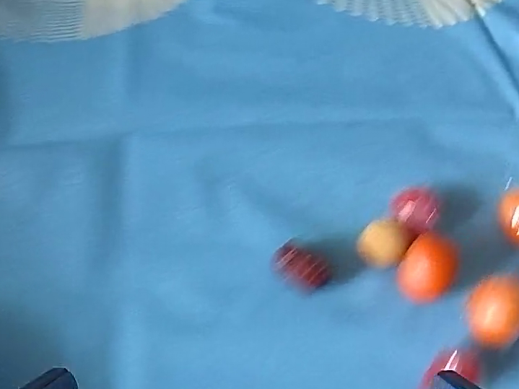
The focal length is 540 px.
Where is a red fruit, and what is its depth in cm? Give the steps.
Pixel: (302, 265)
Edges: (277, 251), (329, 282)
Span in the image = sqrt((329 - 277)**2 + (282 - 251)**2) = 61 px
True span ~ 3.4 cm
Depth = focal length * true span / span in the image = 540 * 3.4 / 61 = 30.1 cm
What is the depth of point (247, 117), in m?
0.365
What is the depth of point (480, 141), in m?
0.367
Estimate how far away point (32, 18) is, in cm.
40.6
